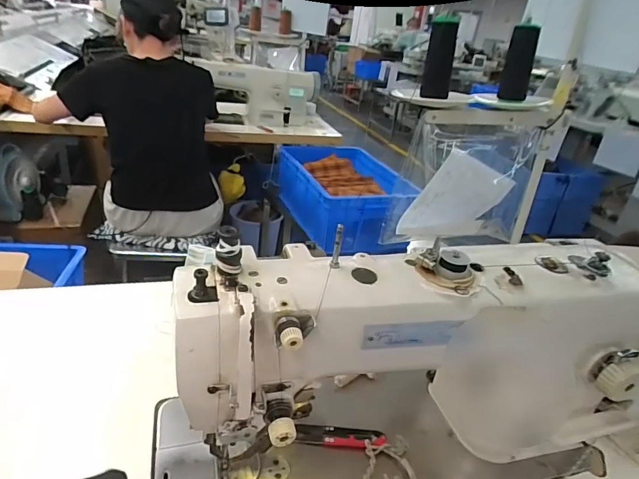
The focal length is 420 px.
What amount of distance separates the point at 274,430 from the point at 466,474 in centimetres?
29.6

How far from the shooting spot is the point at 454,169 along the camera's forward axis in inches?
28.57

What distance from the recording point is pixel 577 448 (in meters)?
0.502

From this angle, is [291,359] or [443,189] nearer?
[291,359]

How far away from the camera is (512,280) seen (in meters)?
0.380

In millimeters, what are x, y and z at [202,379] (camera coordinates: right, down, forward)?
(-85, 103, 306)

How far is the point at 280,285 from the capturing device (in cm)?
32.2

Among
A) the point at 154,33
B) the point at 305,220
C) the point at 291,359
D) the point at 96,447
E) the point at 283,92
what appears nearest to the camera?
the point at 291,359

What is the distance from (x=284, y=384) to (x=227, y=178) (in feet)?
4.659

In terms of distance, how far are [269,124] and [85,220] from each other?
2.641ft

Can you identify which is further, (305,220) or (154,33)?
(305,220)

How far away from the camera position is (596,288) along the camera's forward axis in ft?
1.312

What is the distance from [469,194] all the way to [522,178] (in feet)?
0.351

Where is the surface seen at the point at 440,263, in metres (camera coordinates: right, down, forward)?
(0.106, 0.021, 0.368)

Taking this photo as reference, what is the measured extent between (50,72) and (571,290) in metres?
2.784

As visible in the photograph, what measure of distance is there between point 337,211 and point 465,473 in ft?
2.994

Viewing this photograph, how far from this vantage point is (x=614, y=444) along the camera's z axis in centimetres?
50.9

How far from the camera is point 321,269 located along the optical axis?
34.8 centimetres

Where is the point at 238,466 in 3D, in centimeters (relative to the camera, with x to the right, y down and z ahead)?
(-8.0, 22.4, 41.4)

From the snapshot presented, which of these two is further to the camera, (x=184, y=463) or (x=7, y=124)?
(x=7, y=124)

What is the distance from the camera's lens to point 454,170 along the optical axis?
2.381 feet

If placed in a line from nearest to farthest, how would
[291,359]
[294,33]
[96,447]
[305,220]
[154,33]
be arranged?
[291,359] → [96,447] → [154,33] → [305,220] → [294,33]

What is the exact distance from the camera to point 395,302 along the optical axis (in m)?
0.325
